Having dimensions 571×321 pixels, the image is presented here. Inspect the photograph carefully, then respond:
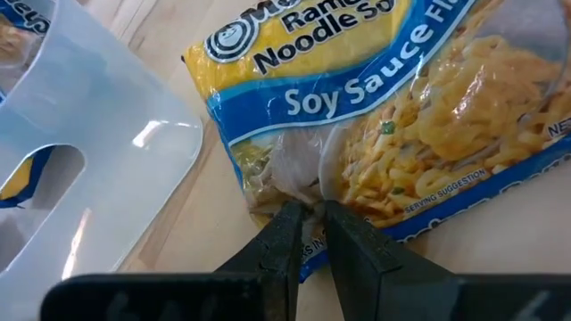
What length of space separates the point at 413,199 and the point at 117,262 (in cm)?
13.8

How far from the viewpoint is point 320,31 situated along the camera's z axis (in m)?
0.10

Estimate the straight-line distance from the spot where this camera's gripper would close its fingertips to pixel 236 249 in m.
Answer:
0.04

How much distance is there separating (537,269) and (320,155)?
75 millimetres

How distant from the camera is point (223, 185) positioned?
0.441 feet

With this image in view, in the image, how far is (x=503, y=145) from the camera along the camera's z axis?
0.279 feet

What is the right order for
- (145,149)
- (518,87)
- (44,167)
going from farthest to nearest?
(44,167) > (145,149) > (518,87)

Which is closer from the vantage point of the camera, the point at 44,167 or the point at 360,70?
the point at 360,70

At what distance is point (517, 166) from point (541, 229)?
0.02 meters

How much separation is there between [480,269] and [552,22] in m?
0.08

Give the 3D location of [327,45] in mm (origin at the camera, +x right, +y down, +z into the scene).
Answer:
(13, -39, 96)

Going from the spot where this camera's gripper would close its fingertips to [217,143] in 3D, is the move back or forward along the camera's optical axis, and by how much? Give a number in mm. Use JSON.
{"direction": "forward", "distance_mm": 33}

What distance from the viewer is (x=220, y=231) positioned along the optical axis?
0.420 ft

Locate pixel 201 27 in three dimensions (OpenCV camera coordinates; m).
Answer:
(-0.052, -0.082, 0.173)

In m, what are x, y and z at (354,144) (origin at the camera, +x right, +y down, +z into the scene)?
(0.022, -0.006, 0.094)

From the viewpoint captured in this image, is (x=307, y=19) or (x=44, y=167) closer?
(x=307, y=19)

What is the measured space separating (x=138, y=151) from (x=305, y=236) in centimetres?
11.1

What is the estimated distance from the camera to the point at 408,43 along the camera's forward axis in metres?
0.09

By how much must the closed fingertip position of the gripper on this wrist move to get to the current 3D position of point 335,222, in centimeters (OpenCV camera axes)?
(0.4, -0.1, -2.1)

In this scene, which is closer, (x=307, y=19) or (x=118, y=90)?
(x=307, y=19)

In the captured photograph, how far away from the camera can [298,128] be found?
0.10 metres

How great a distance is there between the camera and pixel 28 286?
0.500ft

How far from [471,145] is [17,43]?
225 millimetres

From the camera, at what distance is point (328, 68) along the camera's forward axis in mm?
95

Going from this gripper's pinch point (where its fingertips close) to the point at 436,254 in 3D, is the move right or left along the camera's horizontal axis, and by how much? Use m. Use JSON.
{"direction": "right", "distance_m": 0.041}

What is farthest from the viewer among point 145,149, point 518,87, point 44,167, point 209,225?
point 44,167

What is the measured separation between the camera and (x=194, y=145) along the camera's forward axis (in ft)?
0.48
